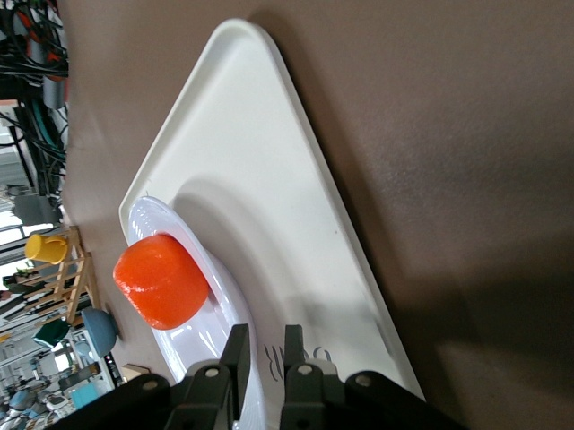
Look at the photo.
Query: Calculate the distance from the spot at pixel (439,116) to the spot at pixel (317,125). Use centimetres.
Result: 5.8 centimetres.
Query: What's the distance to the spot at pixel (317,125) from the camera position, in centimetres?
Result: 16.0 centimetres.
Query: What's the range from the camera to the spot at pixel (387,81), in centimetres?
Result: 12.8 centimetres.
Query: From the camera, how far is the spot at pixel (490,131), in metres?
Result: 0.106 metres.
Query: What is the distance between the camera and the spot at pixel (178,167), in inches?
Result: 11.1 inches.
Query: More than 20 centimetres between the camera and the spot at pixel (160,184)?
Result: Yes.
